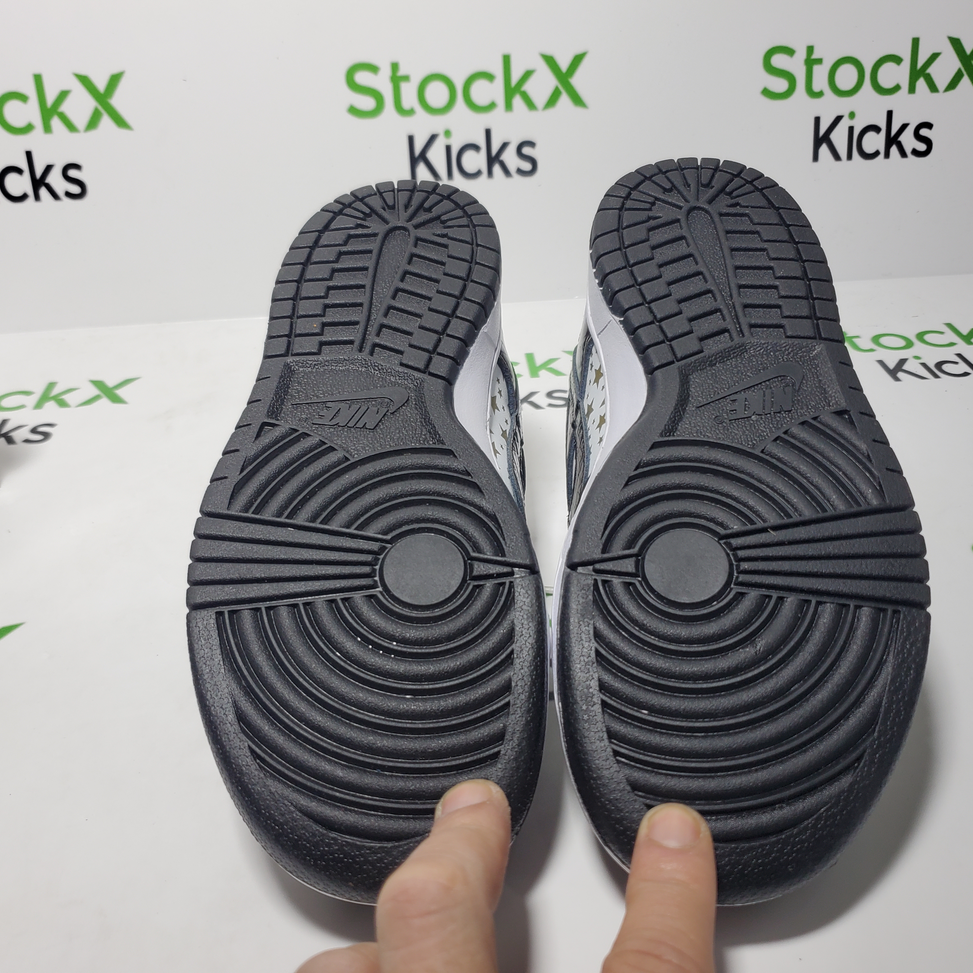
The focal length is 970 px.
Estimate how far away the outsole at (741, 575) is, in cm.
37.8
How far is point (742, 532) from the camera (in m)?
0.322
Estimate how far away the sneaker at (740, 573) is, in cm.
37.8
